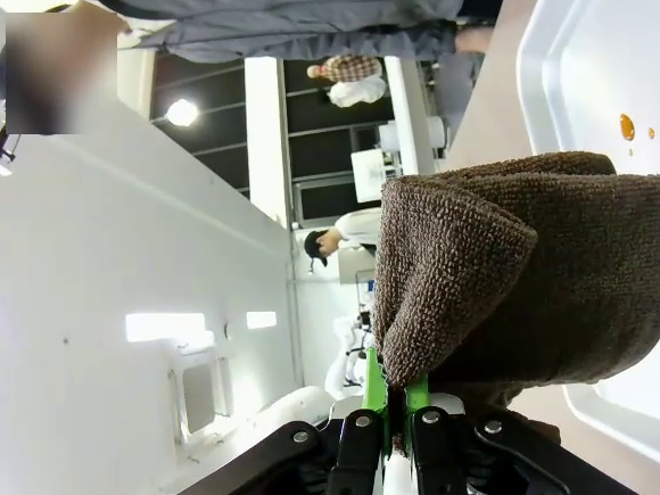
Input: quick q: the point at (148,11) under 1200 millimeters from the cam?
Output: Yes.
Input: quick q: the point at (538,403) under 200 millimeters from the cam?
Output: No.
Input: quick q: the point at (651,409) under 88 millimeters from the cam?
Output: No.
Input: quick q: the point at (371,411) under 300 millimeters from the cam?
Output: Yes.
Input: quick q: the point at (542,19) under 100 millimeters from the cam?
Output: No.
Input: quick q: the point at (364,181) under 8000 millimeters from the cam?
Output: Yes.
